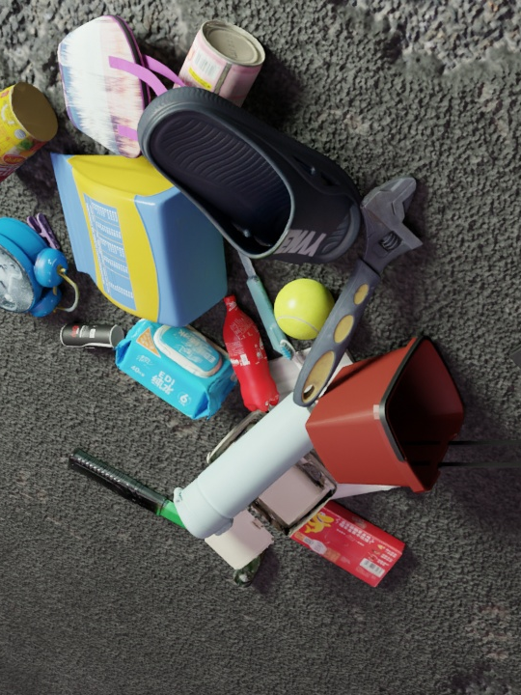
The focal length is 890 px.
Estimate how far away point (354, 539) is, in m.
1.15
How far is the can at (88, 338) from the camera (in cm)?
113.9
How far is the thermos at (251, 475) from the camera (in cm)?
104.0
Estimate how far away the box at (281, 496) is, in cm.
112.7
